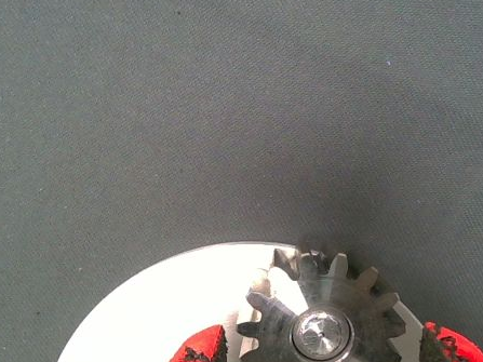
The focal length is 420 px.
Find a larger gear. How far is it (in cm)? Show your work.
Position in the image: (321, 330)
Opposite edges: (259, 312), (399, 358)
Apparent size = sqrt((399 - 259)^2 + (358 - 312)^2) = 147 px
True size: about 3.3 cm
Distance from the camera = focal length * true size / apparent size = 420 * 3.3 / 147 = 9.4 cm
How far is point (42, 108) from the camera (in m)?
0.124
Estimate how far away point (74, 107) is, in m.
0.125
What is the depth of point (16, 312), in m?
0.131
